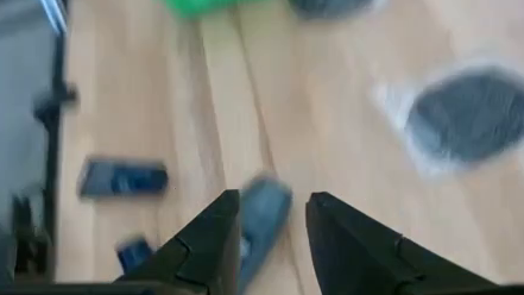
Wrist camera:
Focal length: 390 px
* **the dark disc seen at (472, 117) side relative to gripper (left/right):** Right
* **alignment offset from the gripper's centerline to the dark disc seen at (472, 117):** 0.19 metres to the right, 0.04 metres down
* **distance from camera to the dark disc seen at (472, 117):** 0.32 metres
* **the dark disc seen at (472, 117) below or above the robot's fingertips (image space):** Above
